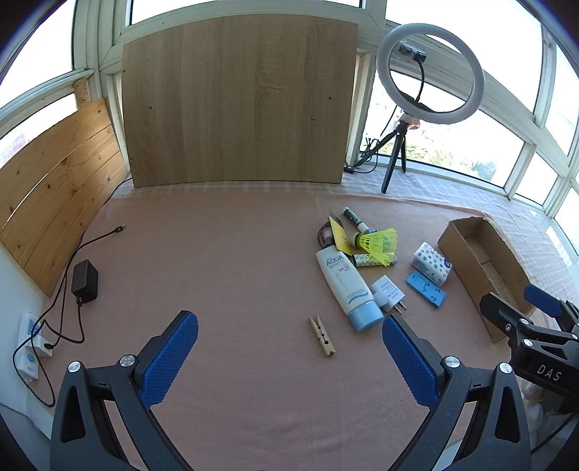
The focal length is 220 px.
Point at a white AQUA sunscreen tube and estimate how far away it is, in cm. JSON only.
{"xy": [353, 293], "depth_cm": 29.1}
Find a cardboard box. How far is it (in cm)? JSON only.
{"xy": [477, 249], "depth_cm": 40.1}
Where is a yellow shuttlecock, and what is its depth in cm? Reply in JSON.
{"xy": [380, 244], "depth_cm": 34.8}
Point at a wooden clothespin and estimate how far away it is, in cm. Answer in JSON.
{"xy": [316, 324], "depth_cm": 28.7}
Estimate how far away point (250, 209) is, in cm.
44.3
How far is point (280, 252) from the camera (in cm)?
37.0
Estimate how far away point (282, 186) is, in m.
0.51
